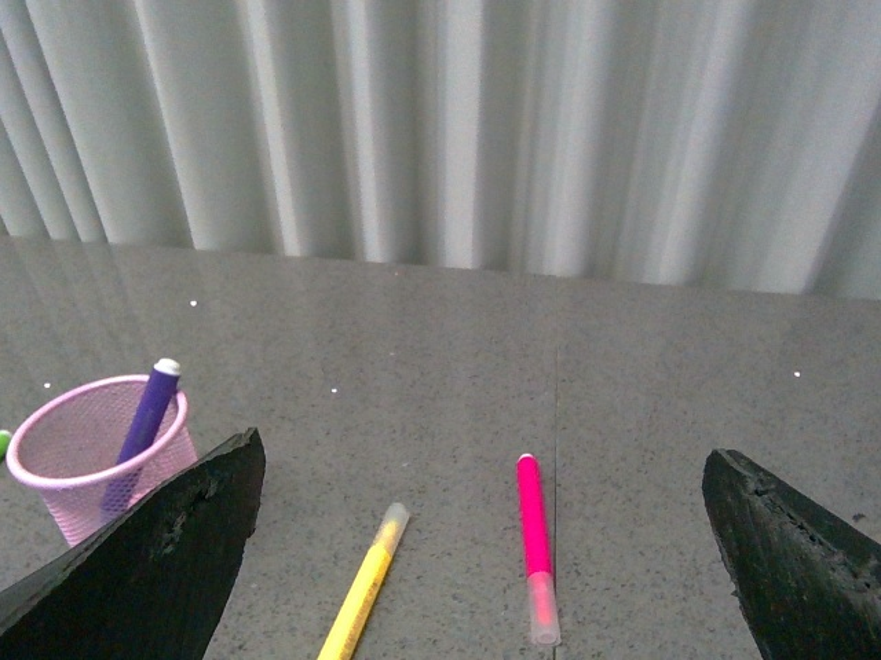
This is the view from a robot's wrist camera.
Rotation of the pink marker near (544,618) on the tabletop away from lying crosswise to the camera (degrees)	87 degrees
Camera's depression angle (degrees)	31 degrees
